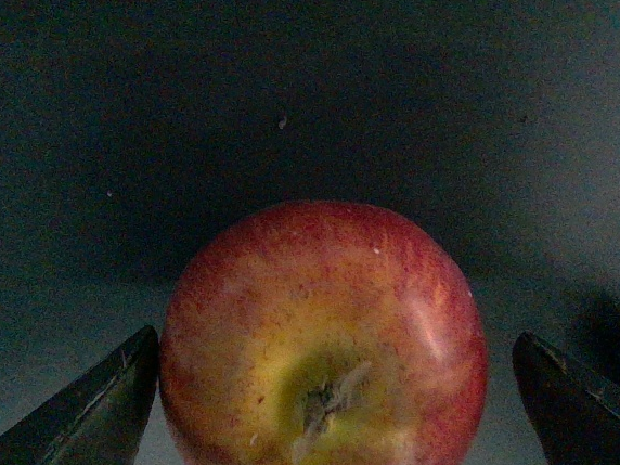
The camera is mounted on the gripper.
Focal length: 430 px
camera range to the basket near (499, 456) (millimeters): no basket in view
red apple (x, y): (321, 351)
